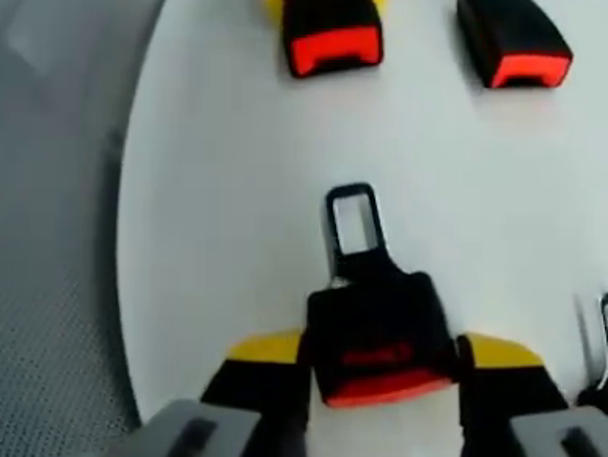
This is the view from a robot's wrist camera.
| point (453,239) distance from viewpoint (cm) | 13 |
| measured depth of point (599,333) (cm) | 10 |
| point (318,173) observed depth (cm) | 16 |
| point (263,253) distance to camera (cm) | 15 |
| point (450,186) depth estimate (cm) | 14 |
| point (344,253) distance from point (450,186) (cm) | 6 |
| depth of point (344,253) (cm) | 14 |
